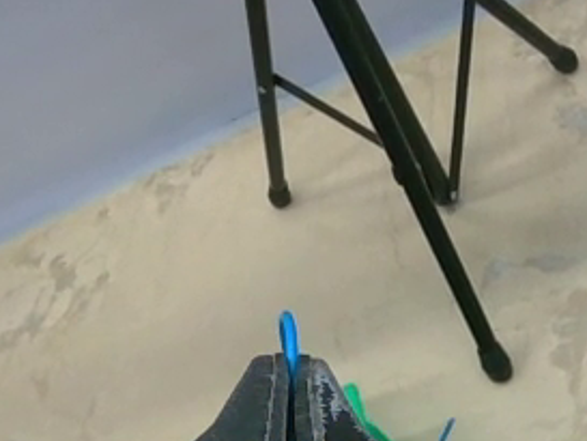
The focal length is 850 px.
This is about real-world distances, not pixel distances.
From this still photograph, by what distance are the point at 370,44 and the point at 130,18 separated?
0.315 metres

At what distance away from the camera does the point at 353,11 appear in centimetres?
47.4

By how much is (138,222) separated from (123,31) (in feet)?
0.561

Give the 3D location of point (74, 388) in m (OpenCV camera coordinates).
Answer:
(-0.185, 0.142, 0.707)

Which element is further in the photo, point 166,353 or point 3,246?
point 3,246

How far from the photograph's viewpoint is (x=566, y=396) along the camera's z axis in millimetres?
516

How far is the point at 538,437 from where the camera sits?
510mm

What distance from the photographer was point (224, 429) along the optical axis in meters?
0.105

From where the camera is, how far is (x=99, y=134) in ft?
2.722

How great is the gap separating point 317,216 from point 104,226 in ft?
0.757

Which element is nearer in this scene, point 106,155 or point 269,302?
point 269,302

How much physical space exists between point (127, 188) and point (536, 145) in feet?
1.283

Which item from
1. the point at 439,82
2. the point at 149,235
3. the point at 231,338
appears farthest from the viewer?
the point at 149,235

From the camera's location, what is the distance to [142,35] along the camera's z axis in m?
0.757

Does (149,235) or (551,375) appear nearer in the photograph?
(551,375)

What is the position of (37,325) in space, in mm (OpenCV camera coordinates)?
(-235, 97, 773)

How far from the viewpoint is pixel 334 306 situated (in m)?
0.634

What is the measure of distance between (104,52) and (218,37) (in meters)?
0.102

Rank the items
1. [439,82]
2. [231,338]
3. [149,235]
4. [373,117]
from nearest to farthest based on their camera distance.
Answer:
[373,117], [231,338], [439,82], [149,235]

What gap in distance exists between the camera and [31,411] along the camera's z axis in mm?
715

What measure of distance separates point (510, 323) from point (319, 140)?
257 mm

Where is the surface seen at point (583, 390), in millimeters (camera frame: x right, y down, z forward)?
(179, 105, 513)

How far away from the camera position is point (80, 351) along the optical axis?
73.0 cm
